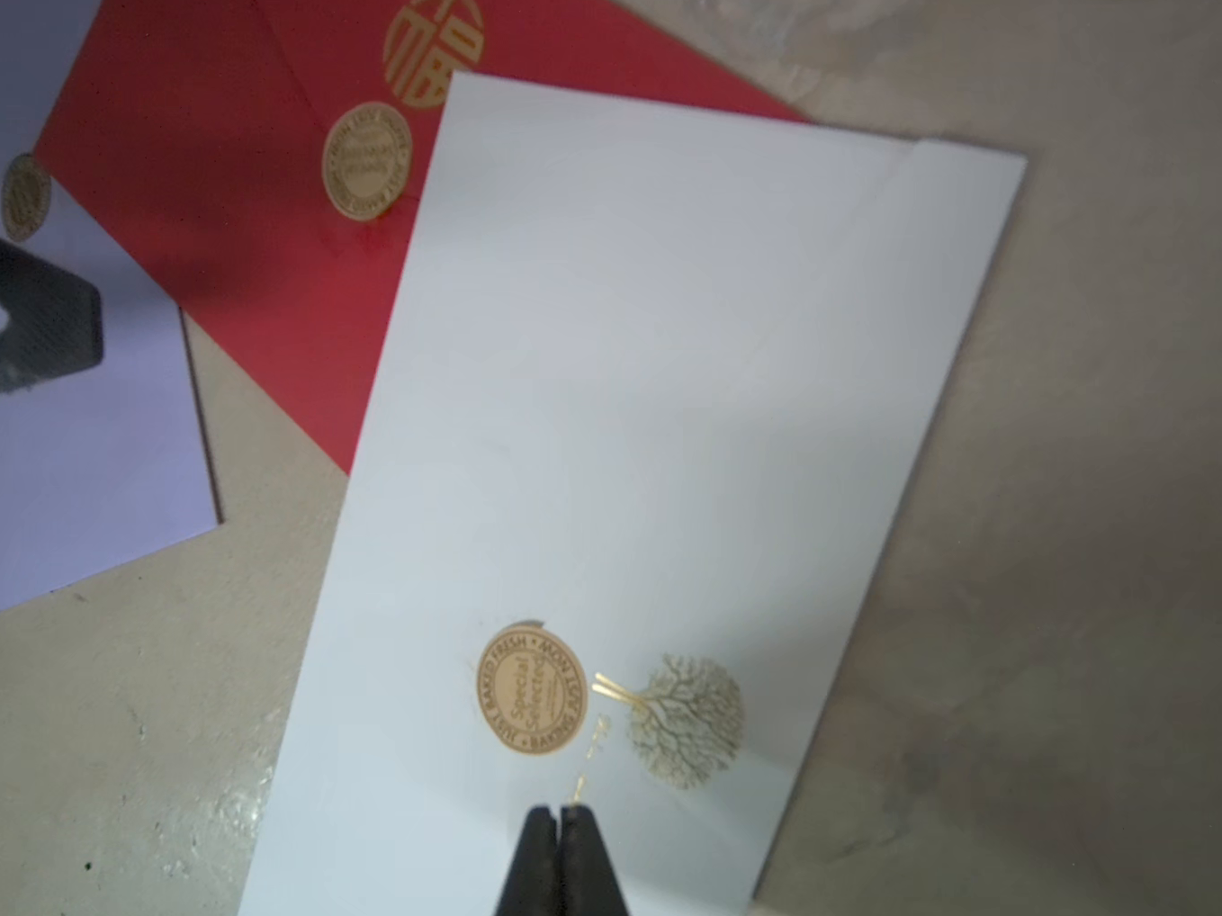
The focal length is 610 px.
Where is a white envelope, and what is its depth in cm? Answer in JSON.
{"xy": [638, 397], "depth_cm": 12.3}
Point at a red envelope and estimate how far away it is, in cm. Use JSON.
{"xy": [228, 210], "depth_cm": 16.1}
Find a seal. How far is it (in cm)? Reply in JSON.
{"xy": [533, 692], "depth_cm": 13.0}
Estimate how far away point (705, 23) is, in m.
0.119
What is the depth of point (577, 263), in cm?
12.7
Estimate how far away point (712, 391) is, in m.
0.117
